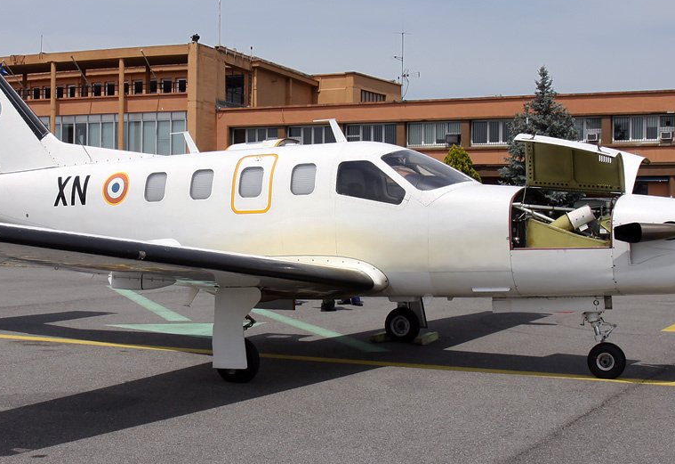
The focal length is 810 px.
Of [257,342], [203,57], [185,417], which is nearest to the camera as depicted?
[185,417]

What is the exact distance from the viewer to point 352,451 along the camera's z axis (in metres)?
5.88

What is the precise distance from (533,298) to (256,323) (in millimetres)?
5355

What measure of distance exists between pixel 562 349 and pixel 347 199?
138 inches

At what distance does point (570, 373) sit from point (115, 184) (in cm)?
618

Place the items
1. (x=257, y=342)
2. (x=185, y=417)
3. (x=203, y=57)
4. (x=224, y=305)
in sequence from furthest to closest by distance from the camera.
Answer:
(x=203, y=57) → (x=257, y=342) → (x=224, y=305) → (x=185, y=417)

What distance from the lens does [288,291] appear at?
29.1 ft

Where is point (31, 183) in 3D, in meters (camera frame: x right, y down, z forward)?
(-4.47, -0.71, 11.58)

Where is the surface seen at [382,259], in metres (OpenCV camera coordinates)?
(0.49, 0.30, 8.93)

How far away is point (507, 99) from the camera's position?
46.4 metres

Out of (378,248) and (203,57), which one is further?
(203,57)

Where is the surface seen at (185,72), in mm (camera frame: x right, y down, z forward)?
(-10313, -10800, 54355)

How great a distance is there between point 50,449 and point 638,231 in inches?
220

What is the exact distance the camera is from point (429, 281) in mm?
8837

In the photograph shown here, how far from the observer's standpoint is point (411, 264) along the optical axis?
28.9ft

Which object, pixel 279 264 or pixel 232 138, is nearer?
pixel 279 264

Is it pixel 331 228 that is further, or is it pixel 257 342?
pixel 257 342

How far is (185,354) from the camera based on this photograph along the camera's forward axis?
395 inches

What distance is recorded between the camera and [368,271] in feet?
29.2

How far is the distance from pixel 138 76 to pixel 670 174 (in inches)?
1369

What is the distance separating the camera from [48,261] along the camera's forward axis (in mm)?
7304

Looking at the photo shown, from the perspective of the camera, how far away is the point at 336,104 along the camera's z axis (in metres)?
48.6

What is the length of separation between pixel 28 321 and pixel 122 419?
671 centimetres
